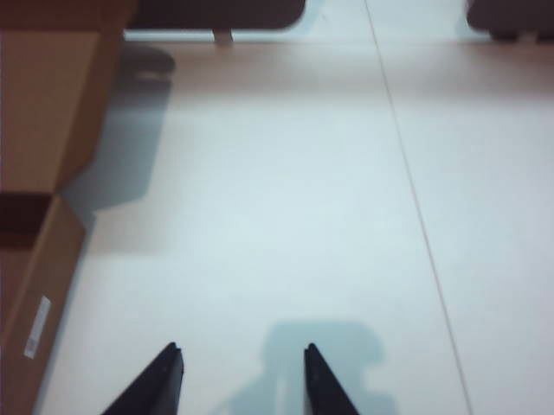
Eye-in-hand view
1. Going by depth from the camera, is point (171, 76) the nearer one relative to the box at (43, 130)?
nope
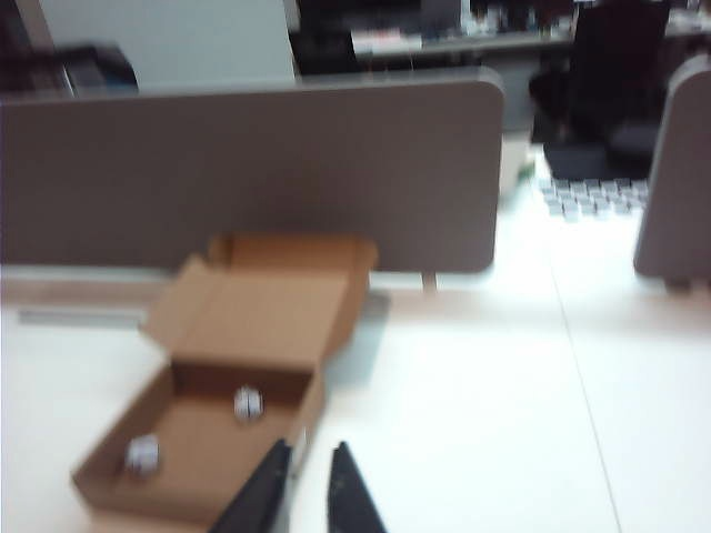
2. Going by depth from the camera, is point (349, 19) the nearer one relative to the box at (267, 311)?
nope
